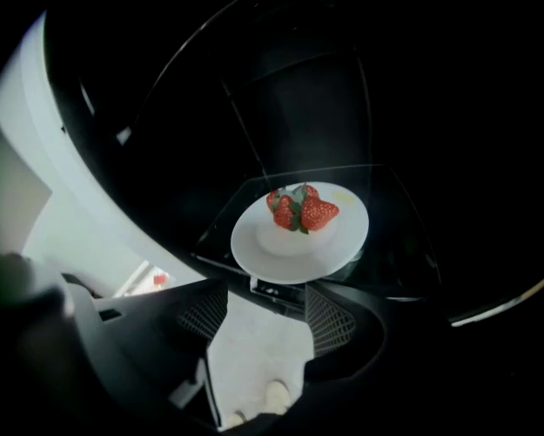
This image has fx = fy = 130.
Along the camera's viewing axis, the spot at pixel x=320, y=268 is 10 centimetres out.
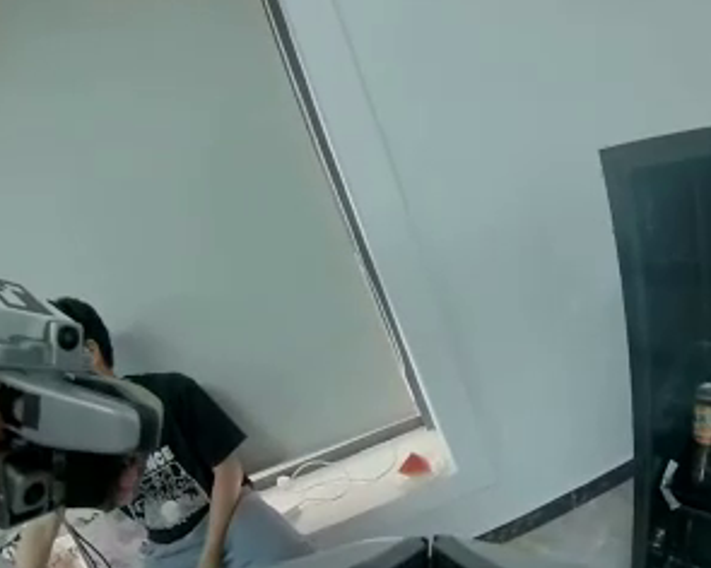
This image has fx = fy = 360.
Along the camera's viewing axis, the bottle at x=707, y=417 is 46 centimetres out.
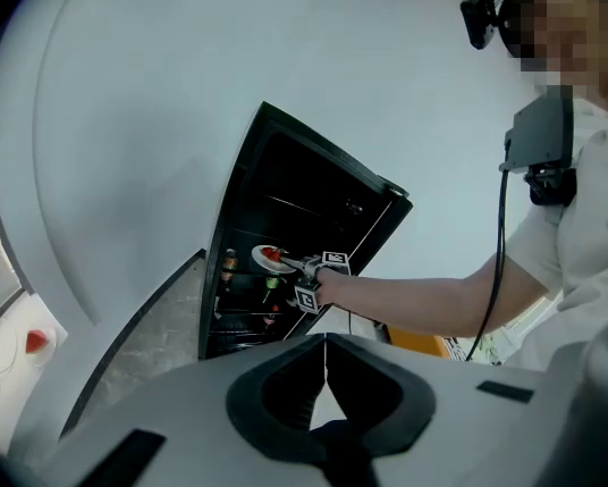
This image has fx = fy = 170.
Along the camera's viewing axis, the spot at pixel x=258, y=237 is 65 centimetres out.
